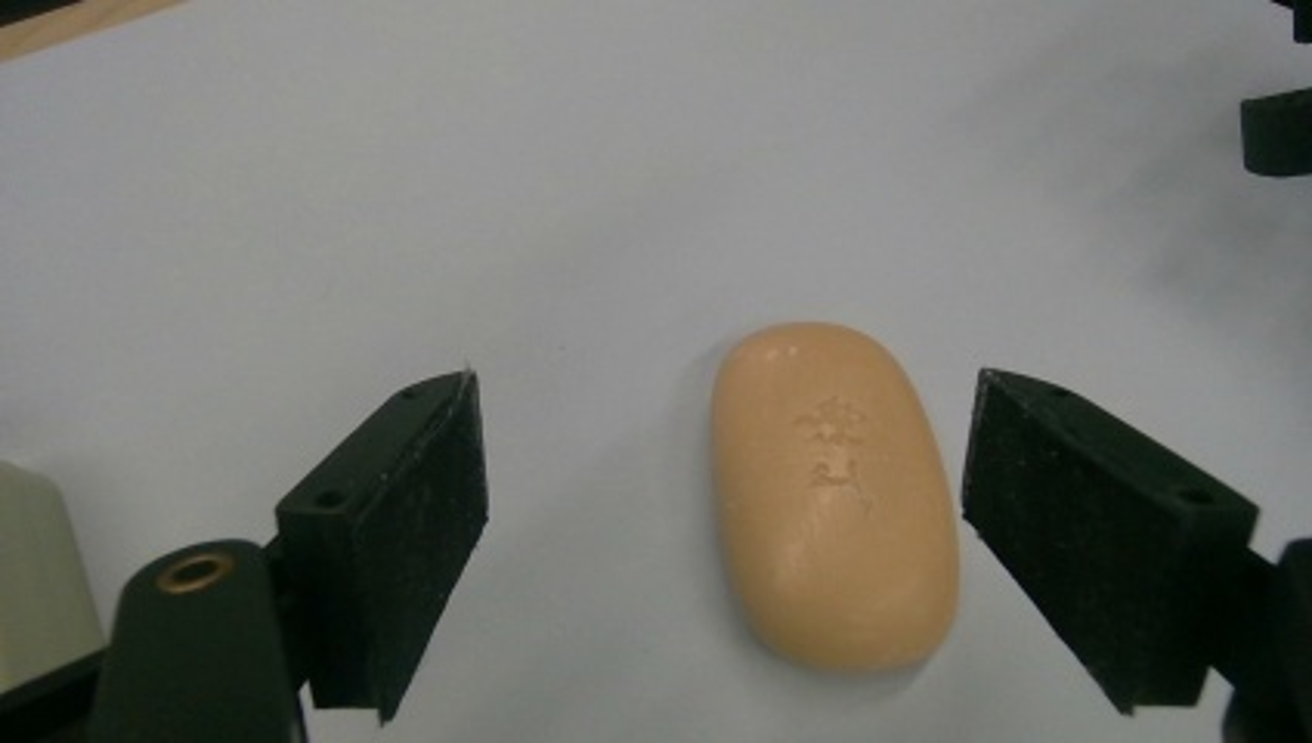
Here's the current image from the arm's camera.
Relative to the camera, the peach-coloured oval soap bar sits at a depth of 159 millimetres.
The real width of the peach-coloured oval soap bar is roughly 56 millimetres.
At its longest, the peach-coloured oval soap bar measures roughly 88 millimetres.
